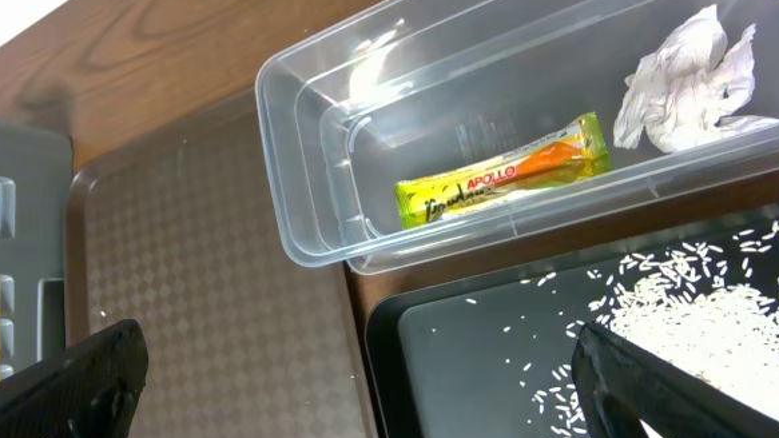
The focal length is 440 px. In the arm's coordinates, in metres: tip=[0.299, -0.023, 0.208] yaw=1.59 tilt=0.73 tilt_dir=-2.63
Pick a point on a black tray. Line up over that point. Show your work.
Black tray: at (454, 398)
Where the gripper would land: (481, 311)
Gap right in the picture ≈ -0.020 m
Gap up in the picture ≈ -0.057 m
Picture right, in the arm's axes = (cos(yaw), sin(yaw)) = (cos(1.59), sin(1.59)) = (-0.019, 1.000)
Picture up, in the arm's axes = (-sin(yaw), cos(yaw)) = (-1.000, -0.019)
Move = gap right × picture right + gap up × picture up = -0.020 × (-0.019, 1.000) + (-0.057) × (-1.000, -0.019) = (0.057, -0.019) m
New position = tip + move = (0.299, -0.023) + (0.057, -0.019) = (0.356, -0.042) m
Distance to move = √(0.057² + (-0.019)²) = 0.060 m
Lined up already (within 0.02 m)? 0.060 ≥ 0.02, so no
